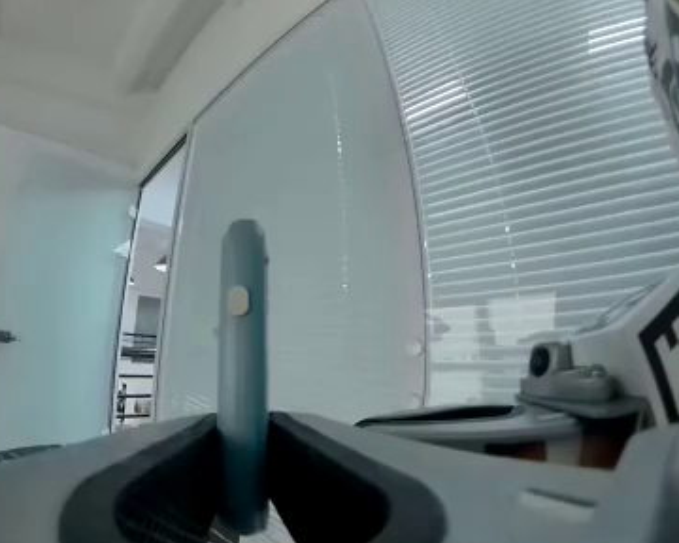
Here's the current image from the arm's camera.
Q1. What's the distance from my viewpoint to the teal utility knife near x=242, y=351?
A: 9 centimetres
B: 6 centimetres
A1. A

Q2. Find which of the point at x=383, y=106 and the point at x=121, y=312 lies farther from the camera.
A: the point at x=383, y=106
B: the point at x=121, y=312
A2. B

Q3. Quick one: depth of the point at x=225, y=149?
A: 116 centimetres
B: 234 centimetres
A3. A

Q4. i need the depth for the point at x=142, y=246
A: 431 centimetres
B: 200 centimetres
C: 2012 centimetres
D: 932 centimetres
A4. B

Q5. What is the depth value of the point at x=308, y=85?
A: 24 centimetres
B: 12 centimetres
C: 93 centimetres
D: 47 centimetres
A5. C

Q6. How far away does the point at x=100, y=85 sit from the point where this was shot?
A: 373 centimetres
B: 171 centimetres
C: 551 centimetres
D: 252 centimetres
A6. B

